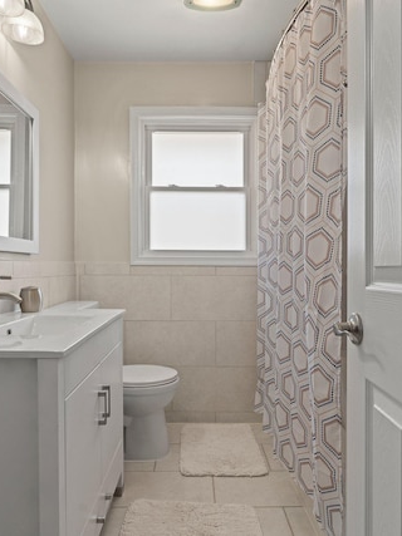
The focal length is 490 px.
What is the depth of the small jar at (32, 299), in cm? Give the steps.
Endpoints: (30, 285), (30, 313)
True size ≈ 12.0 cm
Size in the image = 313 − 285 = 28 px
Distance from the camera = focal length × true size ÷ size in the image = 490 × 12.0 ÷ 28 = 210.0 cm
